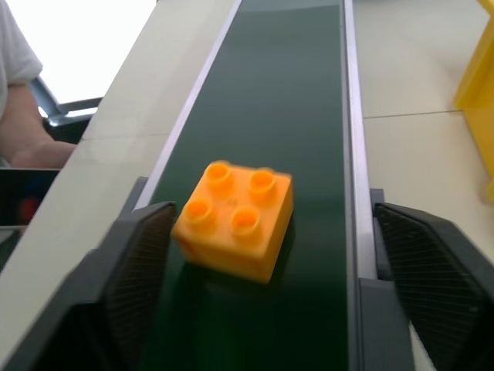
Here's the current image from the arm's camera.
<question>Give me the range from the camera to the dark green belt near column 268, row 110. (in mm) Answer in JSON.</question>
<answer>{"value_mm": 152}</answer>
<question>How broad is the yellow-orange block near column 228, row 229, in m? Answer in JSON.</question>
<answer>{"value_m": 0.033}</answer>
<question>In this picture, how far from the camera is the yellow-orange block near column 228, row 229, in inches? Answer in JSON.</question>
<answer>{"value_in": 3.6}</answer>
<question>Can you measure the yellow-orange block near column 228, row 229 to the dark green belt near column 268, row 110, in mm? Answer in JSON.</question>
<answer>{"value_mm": 82}</answer>
